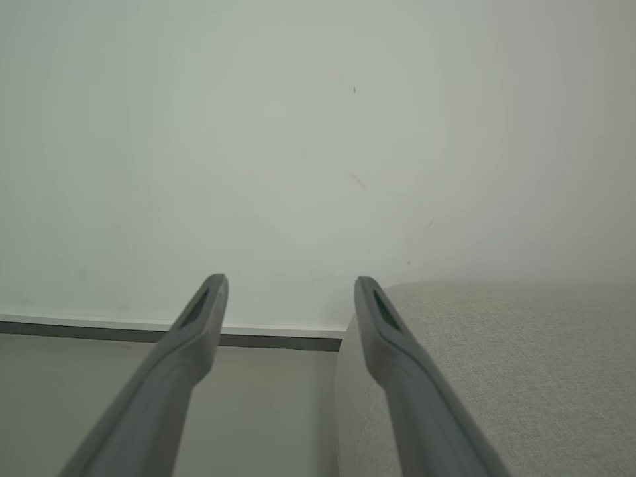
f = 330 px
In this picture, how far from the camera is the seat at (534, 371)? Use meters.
roughly 0.297 meters
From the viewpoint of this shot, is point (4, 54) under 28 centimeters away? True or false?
false
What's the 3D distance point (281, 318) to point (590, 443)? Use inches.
roughly 24.7 inches
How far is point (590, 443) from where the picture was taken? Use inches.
roughly 9.0 inches
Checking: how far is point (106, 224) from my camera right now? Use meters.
roughly 0.681 meters
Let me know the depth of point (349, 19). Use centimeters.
roughly 56.4 centimeters
